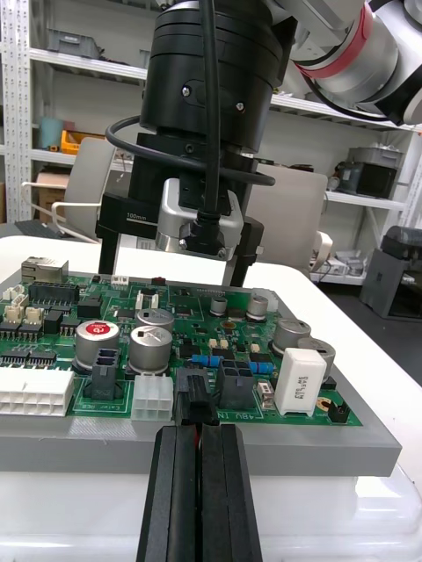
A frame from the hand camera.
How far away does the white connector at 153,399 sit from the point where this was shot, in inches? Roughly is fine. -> 5 in
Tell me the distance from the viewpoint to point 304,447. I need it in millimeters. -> 123 mm
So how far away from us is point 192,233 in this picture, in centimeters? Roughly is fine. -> 15 cm
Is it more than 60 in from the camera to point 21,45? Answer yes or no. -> yes
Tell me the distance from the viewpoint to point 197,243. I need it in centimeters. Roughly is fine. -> 15 cm
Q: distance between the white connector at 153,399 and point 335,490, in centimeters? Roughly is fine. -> 8 cm
